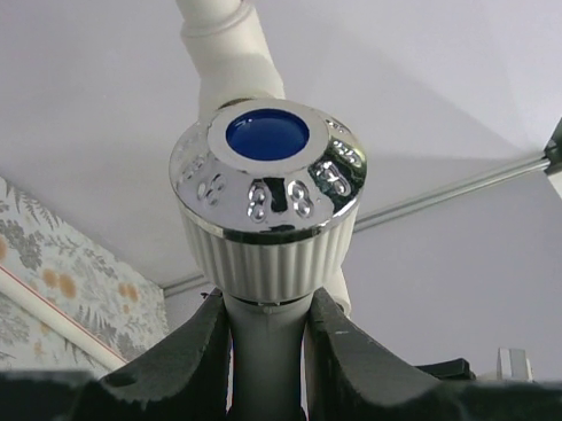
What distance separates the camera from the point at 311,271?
0.086 m

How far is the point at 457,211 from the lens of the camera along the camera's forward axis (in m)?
1.034

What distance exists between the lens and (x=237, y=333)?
0.109 meters

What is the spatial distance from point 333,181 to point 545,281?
3.329 ft

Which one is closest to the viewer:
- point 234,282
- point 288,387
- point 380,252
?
point 234,282

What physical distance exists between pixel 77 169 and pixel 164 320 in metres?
0.451

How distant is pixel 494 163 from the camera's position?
1.024 meters

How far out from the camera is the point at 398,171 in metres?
0.932

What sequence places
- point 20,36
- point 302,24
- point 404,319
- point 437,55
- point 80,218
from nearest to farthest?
point 20,36
point 302,24
point 437,55
point 80,218
point 404,319

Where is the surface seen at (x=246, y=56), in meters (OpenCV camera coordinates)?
(-0.016, -0.068, 0.202)

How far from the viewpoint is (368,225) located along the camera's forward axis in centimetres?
105.7

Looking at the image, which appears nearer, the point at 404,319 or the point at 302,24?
the point at 302,24

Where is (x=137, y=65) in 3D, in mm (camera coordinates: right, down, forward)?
(-173, -173, 545)

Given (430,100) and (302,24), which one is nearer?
(302,24)

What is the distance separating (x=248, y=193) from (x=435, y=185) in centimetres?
101.8

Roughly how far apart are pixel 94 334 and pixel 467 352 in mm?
705

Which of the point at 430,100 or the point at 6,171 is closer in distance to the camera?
the point at 6,171

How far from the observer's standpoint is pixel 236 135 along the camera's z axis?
0.281 feet

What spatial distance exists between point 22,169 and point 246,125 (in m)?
0.646

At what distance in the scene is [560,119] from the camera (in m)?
0.944

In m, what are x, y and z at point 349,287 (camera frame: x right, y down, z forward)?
(0.153, 0.173, 1.003)

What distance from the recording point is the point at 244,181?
7.7 centimetres

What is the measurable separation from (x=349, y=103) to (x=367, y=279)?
17.37 inches
